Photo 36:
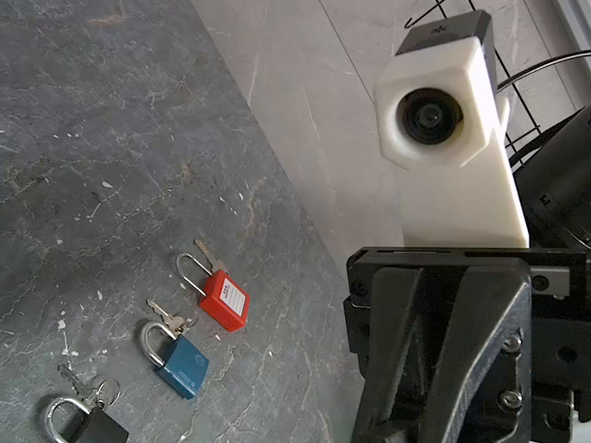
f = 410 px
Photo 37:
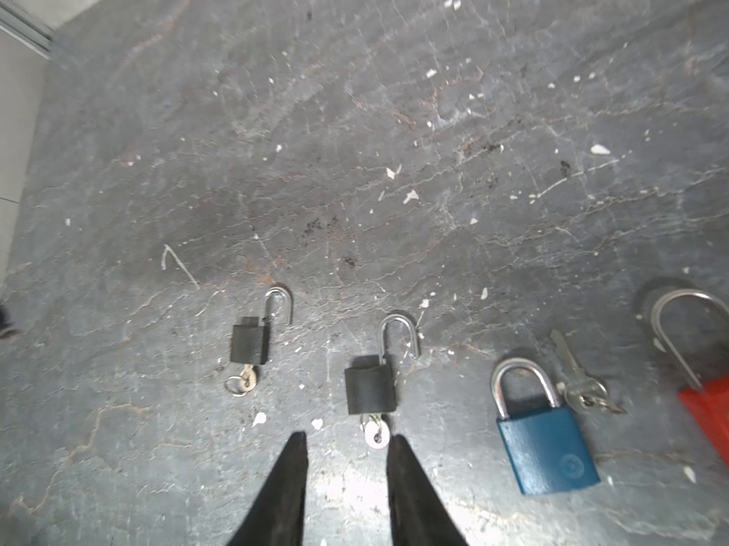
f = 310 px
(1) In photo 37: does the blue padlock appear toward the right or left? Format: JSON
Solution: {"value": "right"}
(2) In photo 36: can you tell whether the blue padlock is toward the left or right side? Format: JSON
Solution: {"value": "left"}
